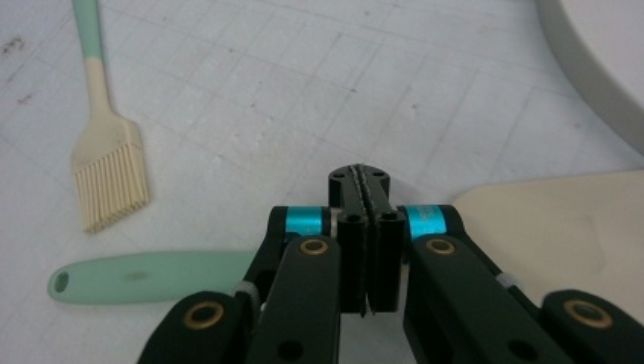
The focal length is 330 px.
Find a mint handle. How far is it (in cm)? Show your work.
Location: (152, 276)
Opposite edges: (149, 251), (153, 300)
Size in pixels = √((153 − 149)² + (300 − 251)²) = 49 px
Real size ≈ 1.8 cm
Distance from the camera = focal length × real size / size in pixels = 330 × 1.8 / 49 = 12.1 cm
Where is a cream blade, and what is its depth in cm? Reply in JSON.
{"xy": [547, 228], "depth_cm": 9.5}
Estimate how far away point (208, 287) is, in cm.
10.1
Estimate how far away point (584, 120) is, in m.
0.103
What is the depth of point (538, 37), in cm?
11.7
